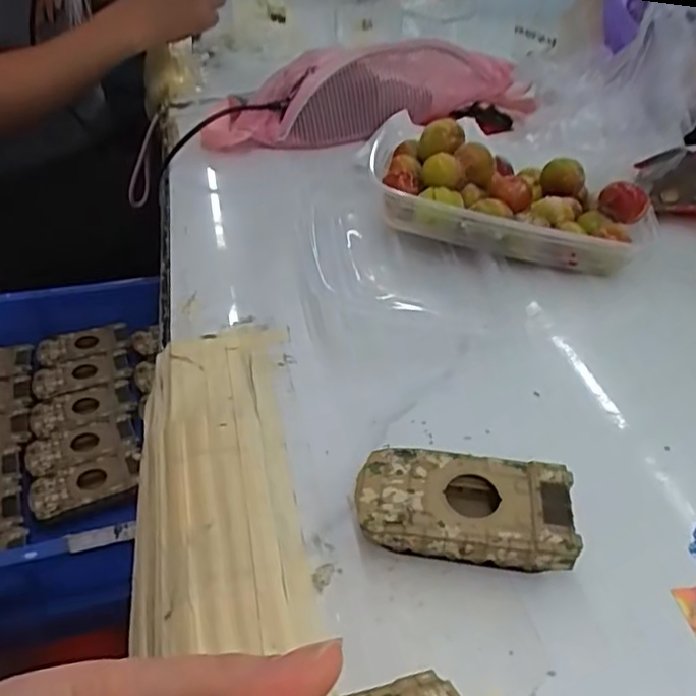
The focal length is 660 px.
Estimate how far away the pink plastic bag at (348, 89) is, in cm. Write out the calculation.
Edge pixels: (201, 142), (525, 86)
Actual size: about 33.4 cm
Size in pixels = sqrt((525 - 201)^2 + (142 - 86)^2) = 329 px
Depth = focal length * actual size / size in pixels = 660 * 33.4 / 329 = 67.0 cm
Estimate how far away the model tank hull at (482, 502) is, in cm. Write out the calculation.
Edge pixels: (354, 496), (573, 521)
Actual size: about 10.3 cm
Size in pixels = sqrt((573 - 354)^2 + (521 - 496)^2) = 220 px
Depth = focal length * actual size / size in pixels = 660 * 10.3 / 220 = 30.9 cm
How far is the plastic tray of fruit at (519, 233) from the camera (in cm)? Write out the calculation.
Edge pixels: (368, 155), (633, 257)
Actual size: about 21.8 cm
Size in pixels = sqrt((633 - 368)^2 + (257 - 155)^2) = 284 px
Depth = focal length * actual size / size in pixels = 660 * 21.8 / 284 = 50.7 cm
